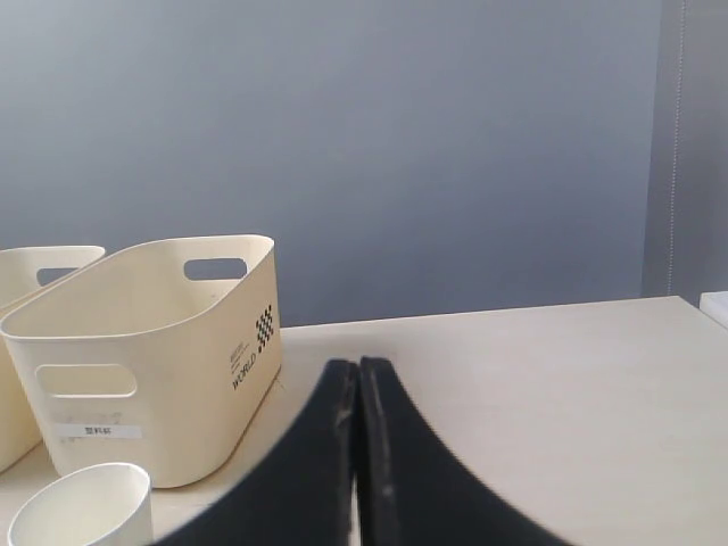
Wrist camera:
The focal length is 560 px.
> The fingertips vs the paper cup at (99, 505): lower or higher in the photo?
Higher.
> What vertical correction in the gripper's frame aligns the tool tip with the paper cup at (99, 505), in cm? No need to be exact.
Down: 20 centimeters.
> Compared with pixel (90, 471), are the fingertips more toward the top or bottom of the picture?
Top.
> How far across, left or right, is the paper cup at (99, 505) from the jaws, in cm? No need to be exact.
Left: 16 centimeters.
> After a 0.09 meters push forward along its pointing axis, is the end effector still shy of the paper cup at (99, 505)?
Yes.
